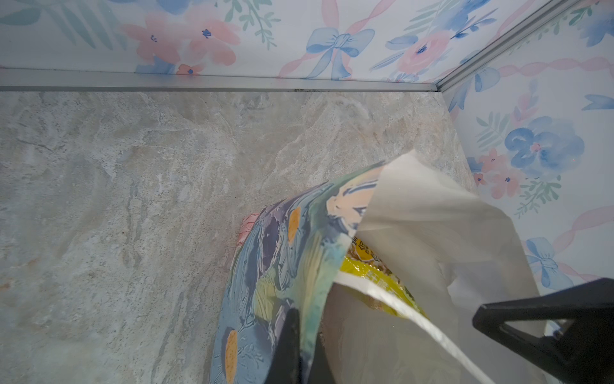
Out of the spot at pixel (231, 356) and the spot at pixel (207, 74), which is closer in?
The spot at pixel (231, 356).
Camera distance of the spot at pixel (131, 35)?
Approx. 27.1 cm.
Guess how far the spot at pixel (163, 315) is from the lens.
Approx. 26.0 cm.
camera to the spot at pixel (206, 333) distance pls
Approx. 27.5 cm.
Estimate the distance between the camera and the spot at pixel (94, 369).
Approx. 22.5 cm.
how far away is the spot at pixel (62, 255) from the camera in this shot
Approx. 23.3 cm.
Could you tell me how far apart the spot at pixel (206, 333) and the spot at pixel (94, 369) really are?
Approx. 10.8 cm.
Estimate the distance that separates the spot at pixel (163, 315) and the spot at pixel (207, 74).
Approx. 34.7 cm.
